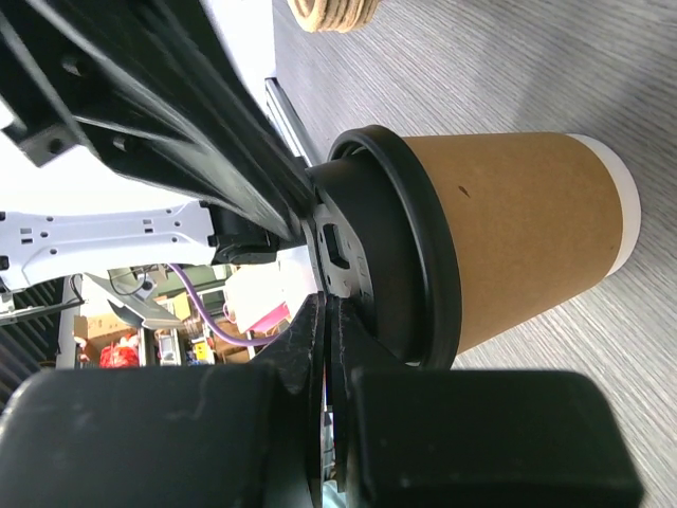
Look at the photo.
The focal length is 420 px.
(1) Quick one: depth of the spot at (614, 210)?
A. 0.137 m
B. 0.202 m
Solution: A
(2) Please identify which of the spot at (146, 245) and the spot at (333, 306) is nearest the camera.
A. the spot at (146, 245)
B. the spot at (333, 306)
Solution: B
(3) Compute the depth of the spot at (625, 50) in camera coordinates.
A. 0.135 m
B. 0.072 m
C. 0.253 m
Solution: A
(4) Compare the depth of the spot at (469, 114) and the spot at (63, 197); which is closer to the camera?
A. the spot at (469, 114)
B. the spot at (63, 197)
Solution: A
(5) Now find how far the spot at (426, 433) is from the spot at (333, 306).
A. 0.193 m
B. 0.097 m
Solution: B
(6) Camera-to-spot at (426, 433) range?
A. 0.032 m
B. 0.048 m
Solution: A
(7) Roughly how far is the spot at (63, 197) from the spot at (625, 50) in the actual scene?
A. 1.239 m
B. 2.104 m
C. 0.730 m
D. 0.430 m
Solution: C
